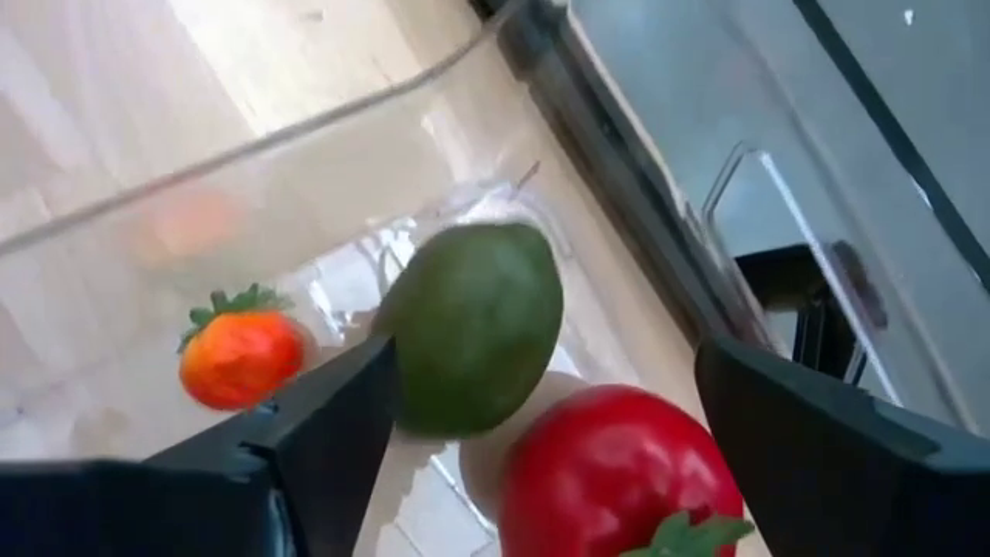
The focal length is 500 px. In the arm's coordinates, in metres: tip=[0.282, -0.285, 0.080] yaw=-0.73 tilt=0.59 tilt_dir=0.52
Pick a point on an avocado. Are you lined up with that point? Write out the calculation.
Avocado: pixel (469, 327)
Where the gripper would land: (515, 368)
Gap right in the picture: about -0.014 m
Gap up in the picture: about 0.009 m
Picture right, in the arm's axes = (cos(yaw), sin(yaw)) = (cos(-0.73), sin(-0.73)) = (0.745, -0.667)
Picture up, in the arm's axes = (-sin(yaw), cos(yaw)) = (0.667, 0.745)
Move = gap right * picture right + gap up * picture up = -0.014 * (0.745, -0.667) + 0.009 * (0.667, 0.745) = (-0.004, 0.016) m
Goal = tip + move = (0.282, -0.285) + (-0.004, 0.016) = (0.278, -0.269) m
Length of the move = sqrt((-0.004)^2 + 0.016^2) = 0.016 m
Lined up (within 0.02 m)? 0.016 < 0.02, so yes
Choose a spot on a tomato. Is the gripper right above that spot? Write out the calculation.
Tomato: pixel (610, 474)
Where the gripper would land: (515, 368)
Gap right in the picture: about 0.019 m
Gap up in the picture: about -0.024 m
Picture right, in the arm's axes = (cos(yaw), sin(yaw)) = (cos(-0.73), sin(-0.73)) = (0.745, -0.667)
Picture up, in the arm's axes = (-sin(yaw), cos(yaw)) = (0.667, 0.745)
Move = gap right * picture right + gap up * picture up = 0.019 * (0.745, -0.667) + (-0.024) * (0.667, 0.745) = (-0.002, -0.031) m
Goal = tip + move = (0.282, -0.285) + (-0.002, -0.031) = (0.280, -0.316) m
Length of the move = sqrt((-0.002)^2 + (-0.031)^2) = 0.031 m
Lined up (within 0.02 m)? 0.031 >= 0.02, so no
